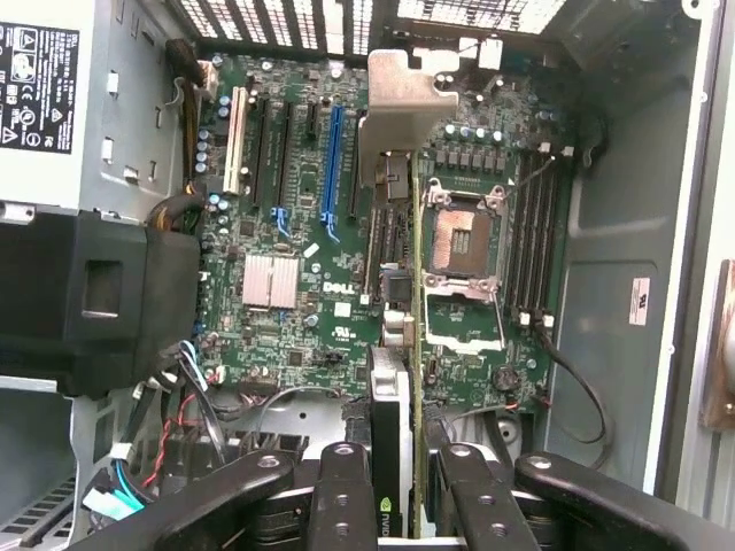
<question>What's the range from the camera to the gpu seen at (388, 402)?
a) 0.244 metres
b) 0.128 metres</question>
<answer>b) 0.128 metres</answer>
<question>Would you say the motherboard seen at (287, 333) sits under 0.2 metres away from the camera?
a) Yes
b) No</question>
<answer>b) No</answer>
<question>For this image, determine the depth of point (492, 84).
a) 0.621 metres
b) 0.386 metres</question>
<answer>b) 0.386 metres</answer>
